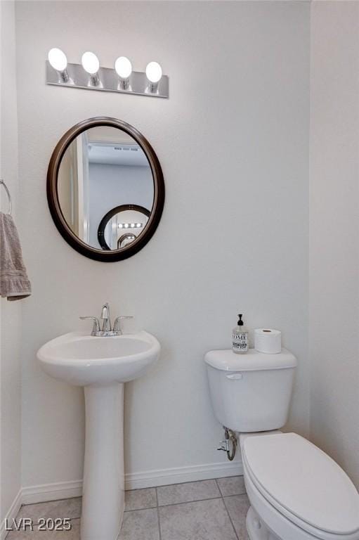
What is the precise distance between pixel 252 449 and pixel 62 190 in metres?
1.37

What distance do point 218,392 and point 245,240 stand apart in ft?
2.53

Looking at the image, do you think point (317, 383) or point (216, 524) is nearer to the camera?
point (216, 524)

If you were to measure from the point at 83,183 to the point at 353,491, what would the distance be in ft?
5.16

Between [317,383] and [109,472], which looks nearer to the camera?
[109,472]

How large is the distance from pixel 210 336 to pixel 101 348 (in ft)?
1.81

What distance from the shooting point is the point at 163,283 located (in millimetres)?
1464

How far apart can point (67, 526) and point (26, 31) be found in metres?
2.20

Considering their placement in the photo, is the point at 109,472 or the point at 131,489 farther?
the point at 131,489

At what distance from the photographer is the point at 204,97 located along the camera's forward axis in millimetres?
1496

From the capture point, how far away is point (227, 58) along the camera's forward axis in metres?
1.52

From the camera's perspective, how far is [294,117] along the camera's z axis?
62.3 inches

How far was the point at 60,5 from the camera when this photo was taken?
1369mm

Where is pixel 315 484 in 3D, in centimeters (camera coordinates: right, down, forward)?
(43, 68, 92)

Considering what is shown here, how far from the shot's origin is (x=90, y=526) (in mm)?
1123

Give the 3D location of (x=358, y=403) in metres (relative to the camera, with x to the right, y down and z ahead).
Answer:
(0.77, 0.58, 1.24)

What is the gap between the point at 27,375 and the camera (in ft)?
4.47

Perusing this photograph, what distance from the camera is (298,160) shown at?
62.6 inches

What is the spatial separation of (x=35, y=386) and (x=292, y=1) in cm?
238

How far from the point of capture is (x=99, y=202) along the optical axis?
1.41 metres

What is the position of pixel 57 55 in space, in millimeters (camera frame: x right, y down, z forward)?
(-546, -956, 1293)
